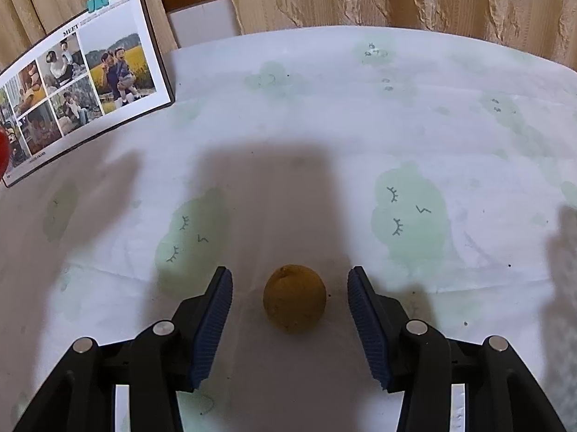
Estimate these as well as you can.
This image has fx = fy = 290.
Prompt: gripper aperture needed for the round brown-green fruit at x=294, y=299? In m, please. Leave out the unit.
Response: 0.026

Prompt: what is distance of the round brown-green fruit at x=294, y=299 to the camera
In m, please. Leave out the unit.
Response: 0.108

